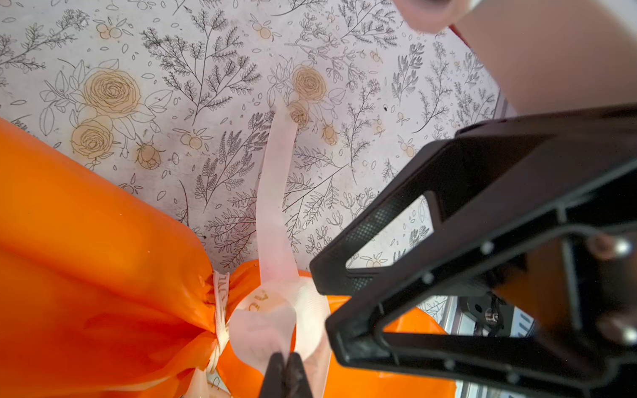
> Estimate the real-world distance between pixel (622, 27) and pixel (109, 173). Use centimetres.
25.7 centimetres.
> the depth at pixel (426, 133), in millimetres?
369 millimetres.
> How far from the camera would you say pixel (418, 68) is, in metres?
0.392 metres.
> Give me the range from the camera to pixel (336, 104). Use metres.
0.314 metres.
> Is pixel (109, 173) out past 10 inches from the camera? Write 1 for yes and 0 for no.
0
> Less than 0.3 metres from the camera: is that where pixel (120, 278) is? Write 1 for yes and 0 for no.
1
